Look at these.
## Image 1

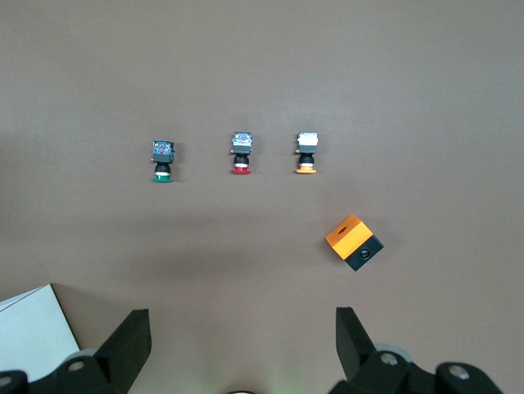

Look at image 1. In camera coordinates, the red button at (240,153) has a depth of sixty centimetres.
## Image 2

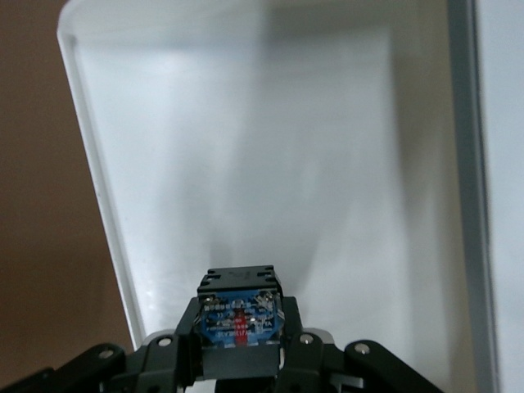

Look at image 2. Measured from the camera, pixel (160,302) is twenty-two centimetres away.
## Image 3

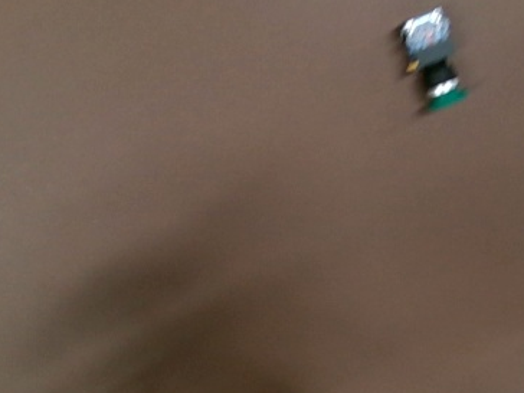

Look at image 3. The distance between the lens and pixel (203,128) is fifty-one centimetres.
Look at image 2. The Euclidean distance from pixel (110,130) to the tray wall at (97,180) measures three centimetres.
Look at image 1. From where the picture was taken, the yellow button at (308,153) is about sixty centimetres away.
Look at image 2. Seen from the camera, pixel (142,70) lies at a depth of nineteen centimetres.
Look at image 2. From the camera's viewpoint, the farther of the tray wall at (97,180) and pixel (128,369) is the tray wall at (97,180).
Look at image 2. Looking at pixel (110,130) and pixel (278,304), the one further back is pixel (110,130).
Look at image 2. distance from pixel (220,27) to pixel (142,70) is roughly five centimetres
